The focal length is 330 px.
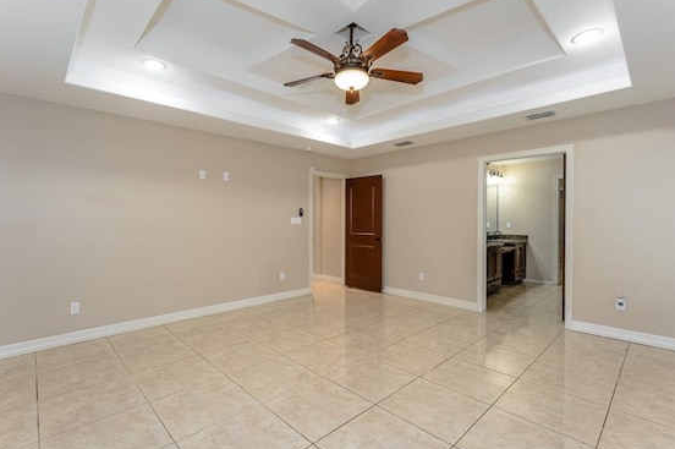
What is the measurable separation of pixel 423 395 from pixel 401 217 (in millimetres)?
3583

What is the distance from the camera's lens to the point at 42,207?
11.1 ft

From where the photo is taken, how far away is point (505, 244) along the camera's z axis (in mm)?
6427

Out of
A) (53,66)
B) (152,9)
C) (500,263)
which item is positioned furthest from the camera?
(500,263)

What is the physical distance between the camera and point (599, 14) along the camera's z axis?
7.56ft

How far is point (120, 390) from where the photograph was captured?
2553 millimetres

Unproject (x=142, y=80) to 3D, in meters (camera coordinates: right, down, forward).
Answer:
(-2.04, -1.51, 3.43)

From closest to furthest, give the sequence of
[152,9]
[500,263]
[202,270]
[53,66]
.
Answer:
1. [152,9]
2. [53,66]
3. [202,270]
4. [500,263]

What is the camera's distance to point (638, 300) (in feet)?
11.5

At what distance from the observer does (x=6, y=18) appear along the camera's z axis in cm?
202

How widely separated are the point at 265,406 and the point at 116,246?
2.79m

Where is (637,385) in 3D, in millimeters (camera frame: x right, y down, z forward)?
(2396, 1288, 2583)

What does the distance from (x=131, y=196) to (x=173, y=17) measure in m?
2.19

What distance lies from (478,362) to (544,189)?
5.19 meters

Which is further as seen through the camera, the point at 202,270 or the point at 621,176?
the point at 202,270

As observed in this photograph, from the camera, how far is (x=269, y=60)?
322 cm

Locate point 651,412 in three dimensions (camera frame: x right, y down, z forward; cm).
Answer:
(215, 129, 222)

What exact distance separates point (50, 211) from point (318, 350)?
3.16 m

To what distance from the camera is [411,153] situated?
5570mm

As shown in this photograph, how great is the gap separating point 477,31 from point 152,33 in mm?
2822

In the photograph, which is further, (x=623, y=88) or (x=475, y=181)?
(x=475, y=181)

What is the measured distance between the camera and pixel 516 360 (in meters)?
3.06
